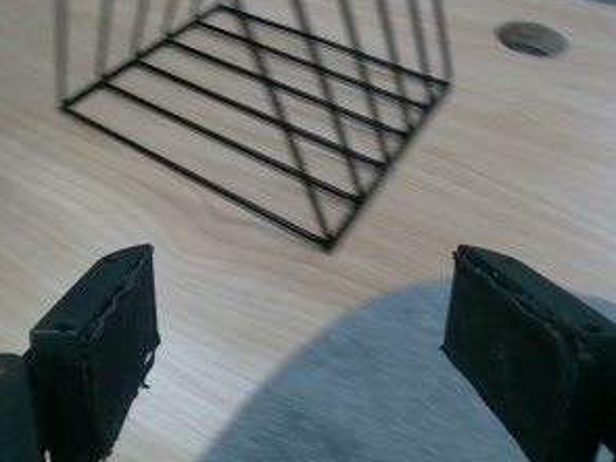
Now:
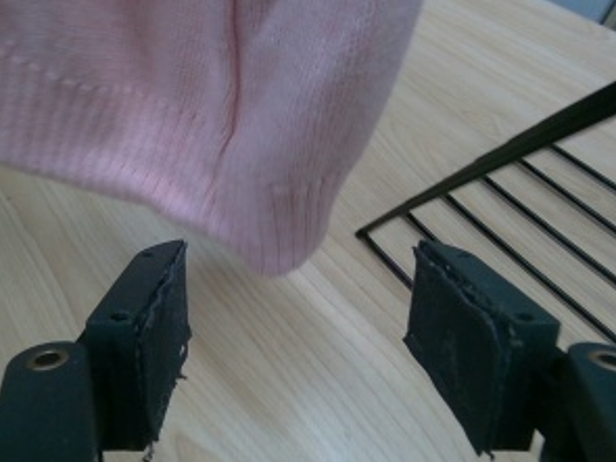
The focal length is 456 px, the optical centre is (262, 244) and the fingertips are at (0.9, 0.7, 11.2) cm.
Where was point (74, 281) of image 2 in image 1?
out of view
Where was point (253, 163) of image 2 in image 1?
out of view
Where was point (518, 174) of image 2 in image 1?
[204, 35]
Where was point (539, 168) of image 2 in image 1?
[223, 27]
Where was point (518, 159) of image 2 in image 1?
[198, 22]
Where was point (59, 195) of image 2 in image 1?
out of view
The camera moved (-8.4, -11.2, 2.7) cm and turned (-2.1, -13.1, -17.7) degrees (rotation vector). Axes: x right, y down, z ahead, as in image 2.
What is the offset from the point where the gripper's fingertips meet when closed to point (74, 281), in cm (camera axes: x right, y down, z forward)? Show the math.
Match in image 1: out of view, so can't triangulate
Depth by eye ≈ 25.0 cm
Right of the camera = (x − centre x) × depth ÷ focal length = (74 − 262) × 25.0 ÷ 456 = -10.3 cm
Down from the camera = (y − centre y) × depth ÷ focal length = (281 − 244) × 25.0 ÷ 456 = 2.0 cm
From the fingertips = (right, down, depth) − fingertips = (-10.3, 2.0, 25.0) − (0.9, 0.7, 11.2) = (-11.2, 1.3, 13.8) cm
Between the fingers? no
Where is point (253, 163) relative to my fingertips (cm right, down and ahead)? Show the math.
Match in image 1: out of view, so can't triangulate
Depth by eye ≈ 15.0 cm
Right of the camera = (x − centre x) × depth ÷ focal length = (253 − 262) × 15.0 ÷ 456 = -0.3 cm
Down from the camera = (y − centre y) × depth ÷ focal length = (163 − 244) × 15.0 ÷ 456 = -2.7 cm
From the fingertips = (right, down, depth) − fingertips = (-0.3, -2.7, 15.0) − (0.9, 0.7, 11.2) = (-1.2, -3.4, 3.8) cm
Between the fingers? no
